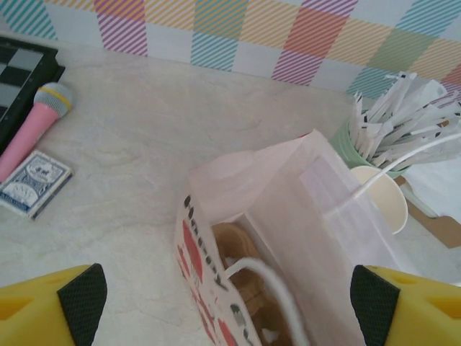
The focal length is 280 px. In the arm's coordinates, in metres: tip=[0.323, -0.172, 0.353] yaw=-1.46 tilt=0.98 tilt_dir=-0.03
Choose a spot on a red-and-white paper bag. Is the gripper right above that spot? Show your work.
Red-and-white paper bag: pixel (288, 208)
Where the gripper would land: (175, 319)
Error right in the picture ~ 0.101 m
Error up in the picture ~ 0.099 m
Picture right, in the arm's axes = (cos(yaw), sin(yaw)) = (cos(-1.46), sin(-1.46)) = (0.111, -0.994)
Picture up, in the arm's axes = (-sin(yaw), cos(yaw)) = (0.994, 0.111)
Move = error right * picture right + error up * picture up = 0.101 * (0.111, -0.994) + 0.099 * (0.994, 0.111) = (0.110, -0.089) m
Goal = tip + move = (0.323, -0.172) + (0.110, -0.089) = (0.433, -0.261) m
Distance to move = sqrt(0.110**2 + (-0.089)**2) = 0.141 m
Lined up (within 0.02 m)? 0.141 >= 0.02, so no
